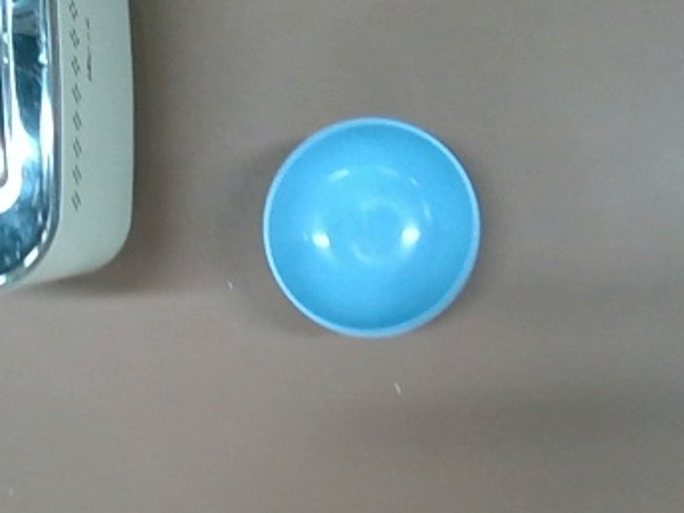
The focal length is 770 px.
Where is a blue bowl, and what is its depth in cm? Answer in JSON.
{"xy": [369, 220], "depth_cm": 52.2}
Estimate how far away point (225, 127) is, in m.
0.528
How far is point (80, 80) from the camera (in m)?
0.388
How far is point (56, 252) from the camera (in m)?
0.386
